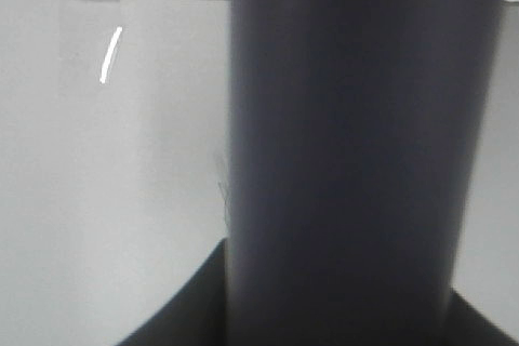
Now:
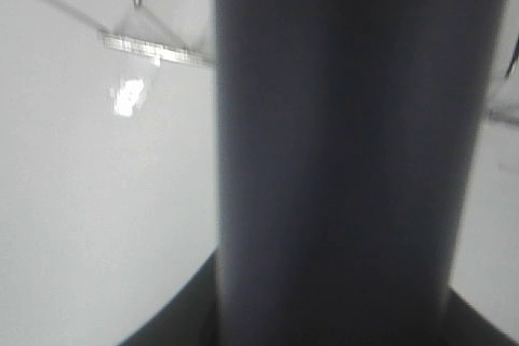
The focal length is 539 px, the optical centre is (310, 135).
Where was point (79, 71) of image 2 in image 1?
[7, 45]
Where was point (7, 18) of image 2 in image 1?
out of view
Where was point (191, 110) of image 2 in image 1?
[185, 73]
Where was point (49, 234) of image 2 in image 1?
[29, 280]
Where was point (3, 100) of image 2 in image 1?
out of view
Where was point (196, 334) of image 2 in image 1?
on the gripper
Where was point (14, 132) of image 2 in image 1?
out of view
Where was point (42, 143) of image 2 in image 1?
out of view
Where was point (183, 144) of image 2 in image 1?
[184, 125]
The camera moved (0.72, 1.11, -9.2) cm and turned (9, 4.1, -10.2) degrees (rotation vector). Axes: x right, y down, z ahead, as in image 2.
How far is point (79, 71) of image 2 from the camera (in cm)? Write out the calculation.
Same point in image 1: (7, 45)
Lens distortion: small
Corrected for the turn = (7, 45) rotated by (-9, -4.1, 10.2) degrees = (-24, 72)
Shift in x = -24 − 79 = -103 px
Pixels from centre = -24 − 310 = -334 px
Depth = (focal length × move right − pixels from centre × move ahead) / shift = (539 × 0.72 − (-334) × (-9.2)) / (-103) = (388.08 − 3072.8) / (-103) = -2684.72 / (-103) = 26.1 cm
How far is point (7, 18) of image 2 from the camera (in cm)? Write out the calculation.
Same point in image 1: out of view, so can't triangulate
Estimated depth ≈ 25.7 cm
